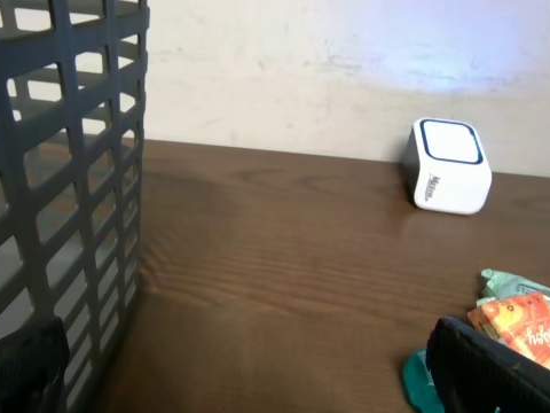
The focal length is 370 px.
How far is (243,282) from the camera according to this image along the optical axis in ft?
1.13

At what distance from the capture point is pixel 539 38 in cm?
51.7

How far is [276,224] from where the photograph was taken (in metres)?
0.43

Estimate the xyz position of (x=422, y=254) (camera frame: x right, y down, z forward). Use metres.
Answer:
(0.159, 0.052, 0.418)

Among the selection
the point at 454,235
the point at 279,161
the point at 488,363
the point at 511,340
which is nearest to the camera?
the point at 488,363

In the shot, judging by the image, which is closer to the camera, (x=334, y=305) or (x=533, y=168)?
(x=334, y=305)

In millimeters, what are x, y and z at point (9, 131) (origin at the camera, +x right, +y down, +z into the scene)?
(-77, -22, 101)

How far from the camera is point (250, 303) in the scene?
32.5cm

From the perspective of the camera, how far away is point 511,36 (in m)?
0.52

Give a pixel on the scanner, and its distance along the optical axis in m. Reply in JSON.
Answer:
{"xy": [449, 166], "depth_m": 0.463}

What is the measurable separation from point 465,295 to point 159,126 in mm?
471

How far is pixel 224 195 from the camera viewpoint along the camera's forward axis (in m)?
0.47

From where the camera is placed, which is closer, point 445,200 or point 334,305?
point 334,305

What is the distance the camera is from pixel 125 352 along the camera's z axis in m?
0.27

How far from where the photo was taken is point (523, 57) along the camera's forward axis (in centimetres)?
53.0

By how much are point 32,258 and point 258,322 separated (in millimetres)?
211

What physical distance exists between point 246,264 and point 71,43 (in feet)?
0.89

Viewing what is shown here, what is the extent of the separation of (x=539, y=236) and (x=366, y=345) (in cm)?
31.4
